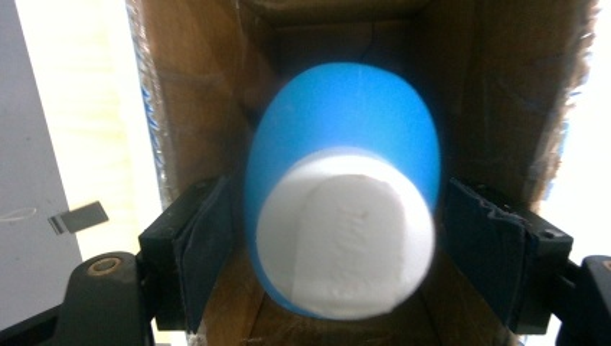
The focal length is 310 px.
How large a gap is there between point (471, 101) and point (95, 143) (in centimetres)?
29.9

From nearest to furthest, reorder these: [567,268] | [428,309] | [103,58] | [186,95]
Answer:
[567,268] < [186,95] < [428,309] < [103,58]

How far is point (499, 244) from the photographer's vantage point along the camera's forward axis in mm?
71

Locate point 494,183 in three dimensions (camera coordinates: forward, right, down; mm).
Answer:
(83, 51, 3)

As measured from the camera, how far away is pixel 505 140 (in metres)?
0.092

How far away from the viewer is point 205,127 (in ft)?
0.345

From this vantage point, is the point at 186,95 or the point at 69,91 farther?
the point at 69,91

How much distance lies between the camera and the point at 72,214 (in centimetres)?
30.1

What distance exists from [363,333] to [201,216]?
0.112 metres

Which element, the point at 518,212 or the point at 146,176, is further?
the point at 146,176

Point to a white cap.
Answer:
[343, 192]

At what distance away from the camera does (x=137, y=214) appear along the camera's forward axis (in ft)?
0.952

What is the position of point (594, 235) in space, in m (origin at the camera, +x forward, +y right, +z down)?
(0.251, 0.233, 0.050)

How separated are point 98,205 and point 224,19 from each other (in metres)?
0.259

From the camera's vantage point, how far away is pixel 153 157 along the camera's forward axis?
0.276ft

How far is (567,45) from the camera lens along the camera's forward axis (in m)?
0.069

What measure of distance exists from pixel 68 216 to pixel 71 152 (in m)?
0.067

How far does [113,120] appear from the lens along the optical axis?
0.270m
